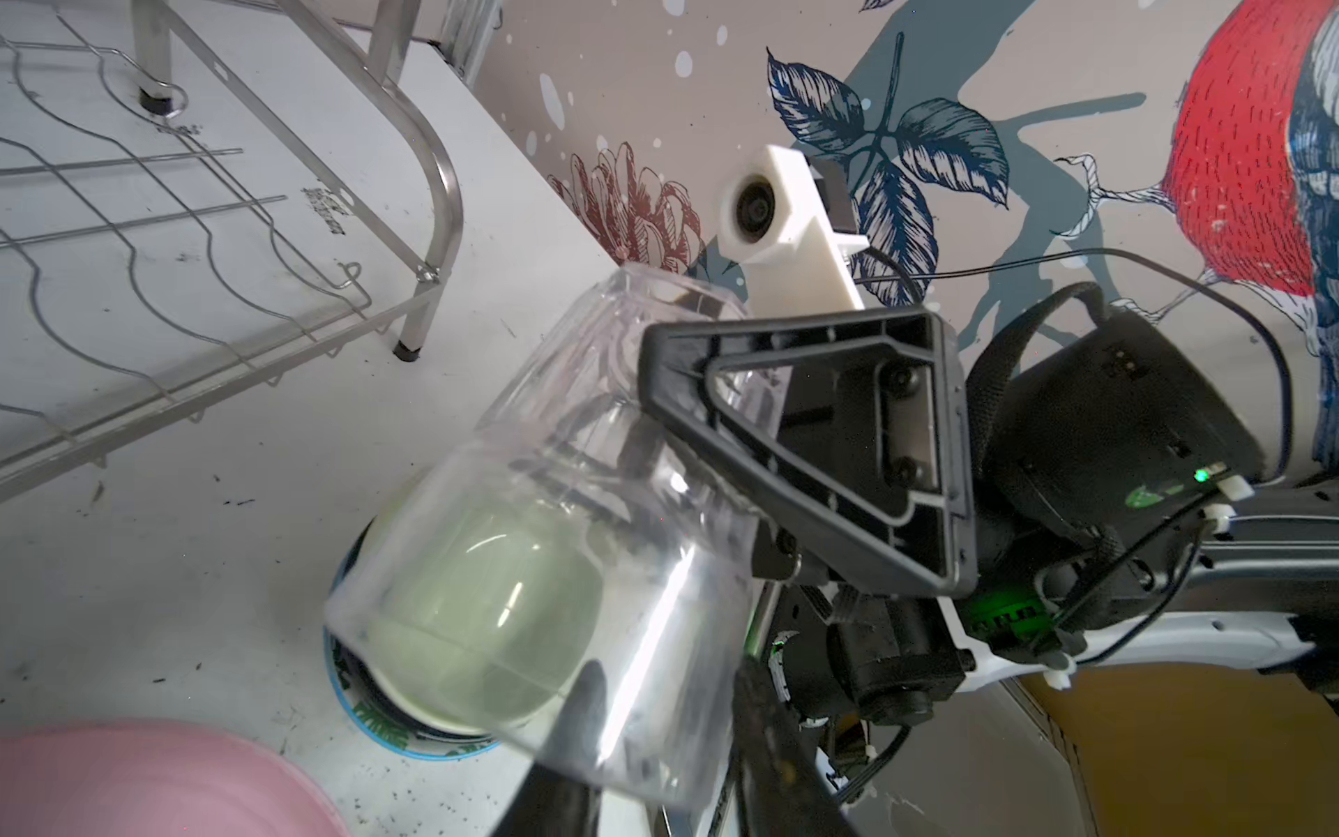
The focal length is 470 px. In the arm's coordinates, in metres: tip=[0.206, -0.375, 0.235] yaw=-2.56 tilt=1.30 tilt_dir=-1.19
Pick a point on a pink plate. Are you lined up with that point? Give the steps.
Pink plate: pixel (123, 777)
Where the gripper would land, going straight down: (663, 680)
Gap right in the picture ≈ -0.092 m
Gap up in the picture ≈ 0.001 m
Picture right, in the arm's axes = (cos(yaw), sin(yaw)) = (cos(-2.56), sin(-2.56)) = (-0.836, -0.549)
Picture up, in the arm's axes = (-sin(yaw), cos(yaw)) = (0.549, -0.836)
Move = gap right × picture right + gap up × picture up = -0.092 × (-0.836, -0.549) + 0.001 × (0.549, -0.836) = (0.077, 0.050) m
Goal = tip + move = (0.206, -0.375) + (0.077, 0.050) = (0.283, -0.325) m
Length of the move = √(0.077² + 0.050²) = 0.092 m
Lined up (within 0.02 m)? 0.092 ≥ 0.02, so no
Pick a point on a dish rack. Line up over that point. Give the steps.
Dish rack: pixel (164, 300)
Where the gripper would land, going straight down: (663, 680)
Gap right in the picture ≈ -0.200 m
Gap up in the picture ≈ 0.206 m
Picture right, in the arm's axes = (cos(yaw), sin(yaw)) = (cos(-2.56), sin(-2.56)) = (-0.836, -0.549)
Picture up, in the arm's axes = (-sin(yaw), cos(yaw)) = (0.549, -0.836)
Move = gap right × picture right + gap up × picture up = -0.200 × (-0.836, -0.549) + 0.206 × (0.549, -0.836) = (0.280, -0.062) m
Goal = tip + move = (0.206, -0.375) + (0.280, -0.062) = (0.486, -0.437) m
Length of the move = √(0.280² + (-0.062)²) = 0.287 m
Lined up before the move (within 0.02 m)? 0.287 ≥ 0.02, so no
